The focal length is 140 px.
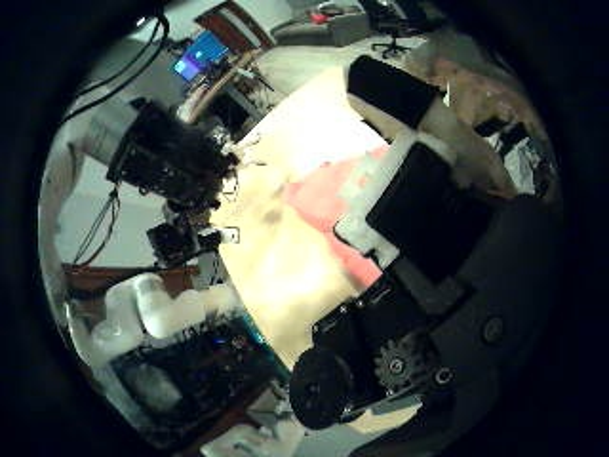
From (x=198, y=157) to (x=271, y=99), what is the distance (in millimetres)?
2189

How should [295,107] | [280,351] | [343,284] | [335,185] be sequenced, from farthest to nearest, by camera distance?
[295,107]
[280,351]
[343,284]
[335,185]

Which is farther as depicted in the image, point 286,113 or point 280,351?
point 286,113

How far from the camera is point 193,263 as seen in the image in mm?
1445

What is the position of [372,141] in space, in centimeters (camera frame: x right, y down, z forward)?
(16.5, -18.9, 27.7)

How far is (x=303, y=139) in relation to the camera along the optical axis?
1.156 feet

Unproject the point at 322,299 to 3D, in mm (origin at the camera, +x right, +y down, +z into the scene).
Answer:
(50, 165, 291)

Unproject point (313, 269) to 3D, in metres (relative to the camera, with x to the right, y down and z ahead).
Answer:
(0.029, 0.099, 0.308)

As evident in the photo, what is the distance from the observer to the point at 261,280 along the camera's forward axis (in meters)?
0.361

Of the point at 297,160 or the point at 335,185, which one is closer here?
the point at 335,185

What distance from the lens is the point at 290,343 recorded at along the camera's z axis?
0.308 m

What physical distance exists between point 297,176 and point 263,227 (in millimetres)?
160

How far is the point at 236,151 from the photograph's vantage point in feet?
0.615

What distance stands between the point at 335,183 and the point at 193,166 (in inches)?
8.43

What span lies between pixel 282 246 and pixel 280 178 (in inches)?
7.03

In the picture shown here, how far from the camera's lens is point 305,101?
36.8cm

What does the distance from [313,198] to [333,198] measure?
36 millimetres

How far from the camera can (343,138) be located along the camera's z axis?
307 mm

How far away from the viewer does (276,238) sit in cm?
35.3

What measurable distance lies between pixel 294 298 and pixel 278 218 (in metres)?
0.199

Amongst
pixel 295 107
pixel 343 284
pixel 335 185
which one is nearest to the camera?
pixel 335 185

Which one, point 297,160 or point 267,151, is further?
point 267,151

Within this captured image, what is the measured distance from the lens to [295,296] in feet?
1.042
